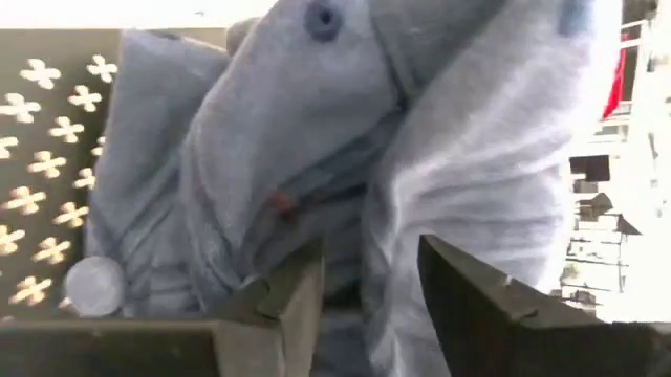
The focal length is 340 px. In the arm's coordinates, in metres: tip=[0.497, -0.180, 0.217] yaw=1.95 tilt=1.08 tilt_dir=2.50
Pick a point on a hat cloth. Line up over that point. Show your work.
Hat cloth: pixel (314, 136)
Going straight down, the gripper lands at: (369, 247)
Gap right in the image ~ -0.024 m
Gap up in the image ~ 0.032 m
Image right, in the arm's axes = (cos(yaw), sin(yaw)) = (cos(1.95), sin(1.95)) = (-0.370, 0.929)
Image up, in the arm's axes = (-sin(yaw), cos(yaw)) = (-0.929, -0.370)
Move = gap right * image right + gap up * image up = -0.024 * (-0.370, 0.929) + 0.032 * (-0.929, -0.370) = (-0.021, -0.034) m
New position = tip + move = (0.497, -0.180) + (-0.021, -0.034) = (0.476, -0.214) m
Length of the move = sqrt((-0.021)**2 + (-0.034)**2) = 0.040 m
Lined up to begin with (within 0.02 m)? 0.040 >= 0.02, so no
